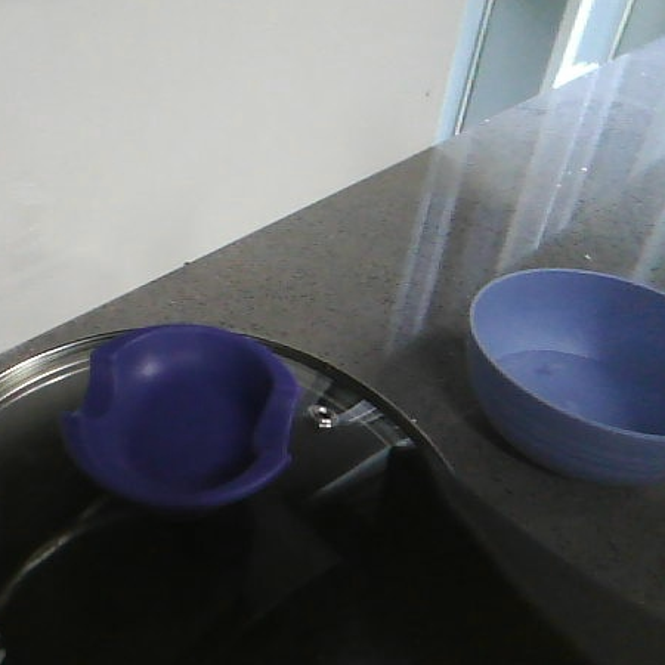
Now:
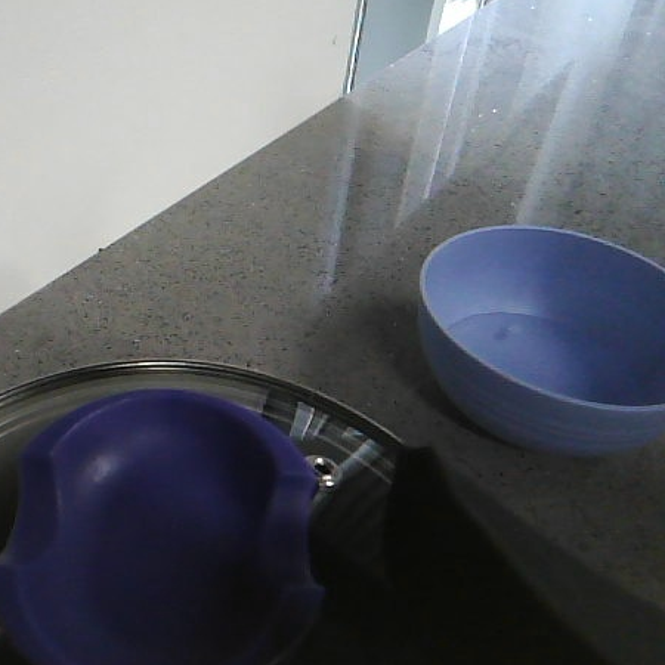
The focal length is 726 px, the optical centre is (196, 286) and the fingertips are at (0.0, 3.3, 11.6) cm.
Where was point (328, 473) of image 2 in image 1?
[328, 418]
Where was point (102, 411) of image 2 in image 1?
[152, 334]
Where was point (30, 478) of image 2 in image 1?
[96, 370]
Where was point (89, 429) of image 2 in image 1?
[142, 344]
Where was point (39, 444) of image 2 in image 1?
[105, 349]
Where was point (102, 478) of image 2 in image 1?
[149, 377]
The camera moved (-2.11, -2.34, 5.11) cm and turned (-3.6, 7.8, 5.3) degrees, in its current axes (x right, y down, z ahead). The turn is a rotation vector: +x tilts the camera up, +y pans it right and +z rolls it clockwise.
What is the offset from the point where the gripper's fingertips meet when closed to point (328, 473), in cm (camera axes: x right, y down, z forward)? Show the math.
In image 1: (328, 418)
Lens distortion: small
With the camera's turn undone = (328, 418) rotated by (3.6, -7.8, -5.3) degrees = (236, 362)
Parallax in y = 362 - 473 = -111 px
Pixels from centre = 362 - 286 = 76 px
Depth = (focal length * move down - pixels from centre * move ahead) / parallax = (726 * (-2.34) - 76 * 5.11) / (-111) = (-1698.84 - 388.36) / (-111) = -2087.2 / (-111) = 18.8 cm
Right of the camera = (x - centre x) * depth / focal length = (328 - 196) * 18.8 / 726 = 3.4 cm
Down from the camera = (y - centre y) * depth / focal length = (473 - 286) * 18.8 / 726 = 4.8 cm
From the fingertips = (right, down, depth) - fingertips = (3.4, 4.8, 18.8) - (0.0, 3.3, 11.6) = (3.4, 1.5, 7.2) cm
Between the fingers? no
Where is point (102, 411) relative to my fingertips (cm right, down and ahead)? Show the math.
In image 1: (152, 334)
Lens distortion: small
With the camera's turn undone = (152, 334) rotated by (3.6, -7.8, -5.3) degrees = (54, 297)
Parallax in y = 297 - 411 = -114 px
Pixels from centre = 297 - 286 = 11 px
Depth = (focal length * move down - pixels from centre * move ahead) / parallax = (726 * (-2.34) - 11 * 5.11) / (-114) = (-1698.84 - 56.21) / (-114) = -1755.05 / (-114) = 15.4 cm
Right of the camera = (x - centre x) * depth / focal length = (102 - 196) * 15.4 / 726 = -2.0 cm
Down from the camera = (y - centre y) * depth / focal length = (411 - 286) * 15.4 / 726 = 2.7 cm
From the fingertips = (right, down, depth) - fingertips = (-2.0, 2.7, 15.4) - (0.0, 3.3, 11.6) = (-2.0, -0.6, 3.8) cm
Between the fingers? no
